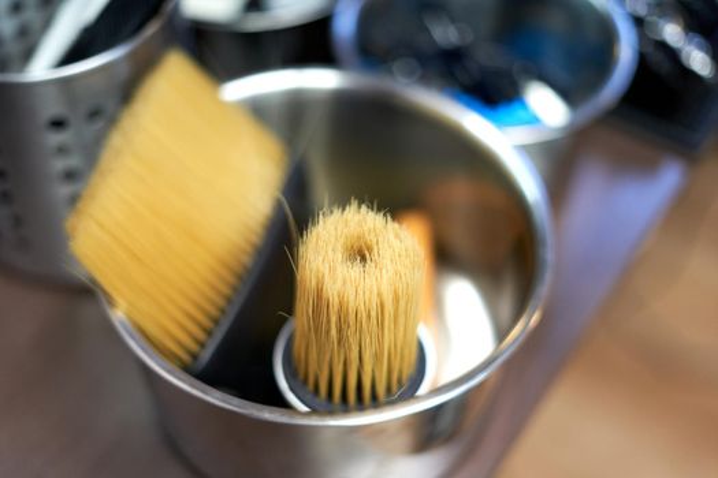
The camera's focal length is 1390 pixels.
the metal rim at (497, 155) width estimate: 114 millimeters.
